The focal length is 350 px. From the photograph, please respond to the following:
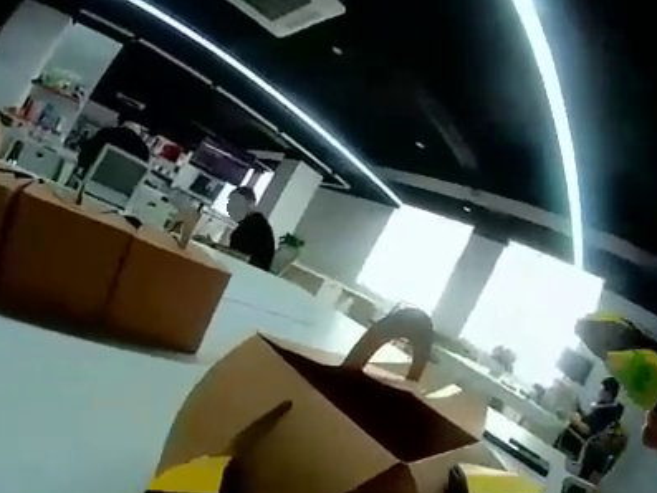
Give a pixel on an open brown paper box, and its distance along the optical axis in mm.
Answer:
(326,452), 97 mm

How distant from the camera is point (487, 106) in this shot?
2667 mm

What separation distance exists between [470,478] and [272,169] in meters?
6.28

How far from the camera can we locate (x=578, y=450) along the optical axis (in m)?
2.08

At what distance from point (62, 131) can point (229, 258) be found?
315.5cm

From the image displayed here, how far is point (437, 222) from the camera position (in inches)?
198.51

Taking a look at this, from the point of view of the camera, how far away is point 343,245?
220.31 inches

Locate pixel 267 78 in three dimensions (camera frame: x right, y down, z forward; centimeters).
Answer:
(-73.2, -206.5, 385.7)

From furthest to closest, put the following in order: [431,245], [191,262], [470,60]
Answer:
1. [431,245]
2. [470,60]
3. [191,262]

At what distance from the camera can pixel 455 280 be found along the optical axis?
15.035 ft

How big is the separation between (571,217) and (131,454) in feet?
12.18

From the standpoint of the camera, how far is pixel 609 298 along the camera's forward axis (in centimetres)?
323.7

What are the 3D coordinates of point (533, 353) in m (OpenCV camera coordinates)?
(2.509, 1.204, 3.579)

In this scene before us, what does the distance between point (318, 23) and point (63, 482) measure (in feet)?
10.70

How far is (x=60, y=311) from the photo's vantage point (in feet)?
0.68

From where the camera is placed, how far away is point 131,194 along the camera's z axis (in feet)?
7.75

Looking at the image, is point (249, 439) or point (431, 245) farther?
point (431, 245)

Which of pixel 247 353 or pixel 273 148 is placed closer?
pixel 247 353
